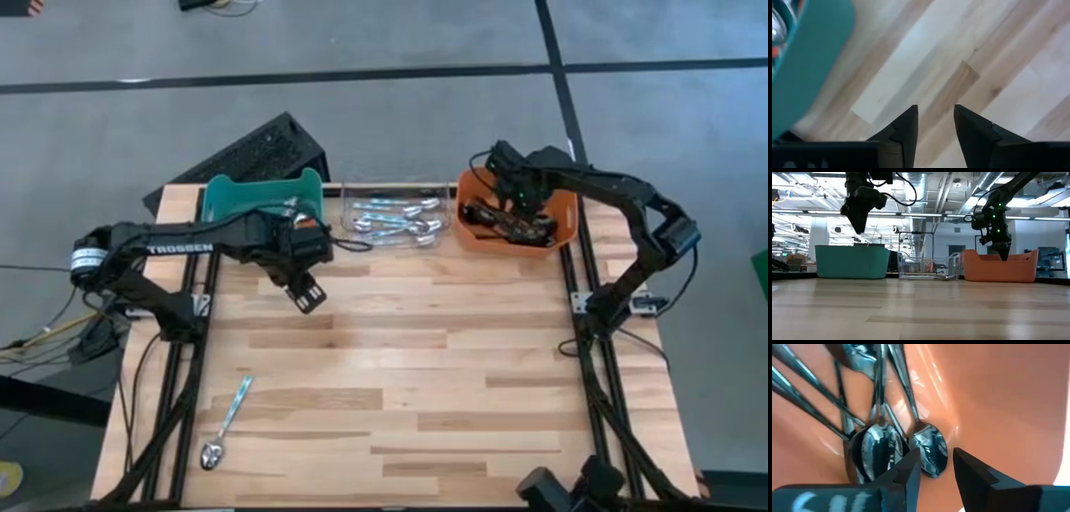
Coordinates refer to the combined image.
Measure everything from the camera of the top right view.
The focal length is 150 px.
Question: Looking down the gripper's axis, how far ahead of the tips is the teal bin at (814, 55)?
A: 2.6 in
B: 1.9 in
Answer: A

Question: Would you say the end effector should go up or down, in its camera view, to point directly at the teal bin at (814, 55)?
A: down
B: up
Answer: B

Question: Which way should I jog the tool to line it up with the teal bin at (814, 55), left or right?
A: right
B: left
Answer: B

